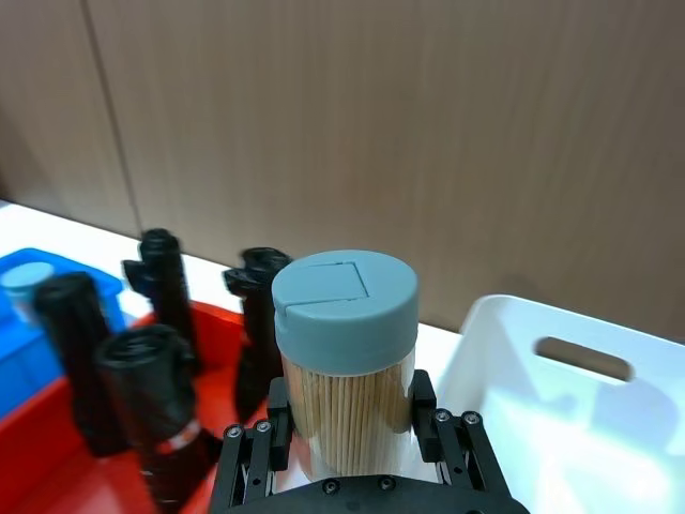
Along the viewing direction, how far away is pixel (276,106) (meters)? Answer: 0.484 m
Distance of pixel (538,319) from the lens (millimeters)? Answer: 379 mm
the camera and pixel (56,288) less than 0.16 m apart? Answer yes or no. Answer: No
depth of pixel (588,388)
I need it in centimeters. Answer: 38.5 cm
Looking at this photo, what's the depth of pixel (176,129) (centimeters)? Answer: 56.1 cm
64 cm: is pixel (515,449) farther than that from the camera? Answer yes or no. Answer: No
